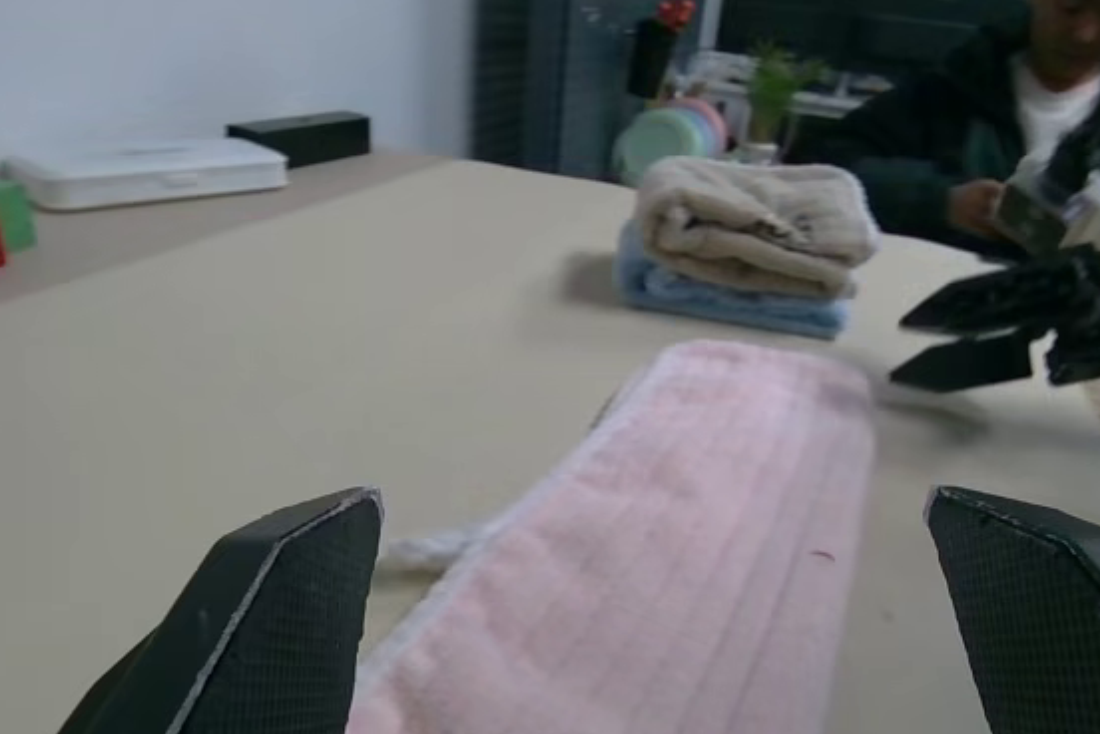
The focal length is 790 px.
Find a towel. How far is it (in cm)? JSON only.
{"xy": [586, 731], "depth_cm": 20.6}
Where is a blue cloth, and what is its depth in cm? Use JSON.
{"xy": [652, 288], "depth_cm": 51.0}
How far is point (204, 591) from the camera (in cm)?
6.9
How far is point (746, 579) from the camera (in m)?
0.27
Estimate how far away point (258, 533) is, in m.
0.08
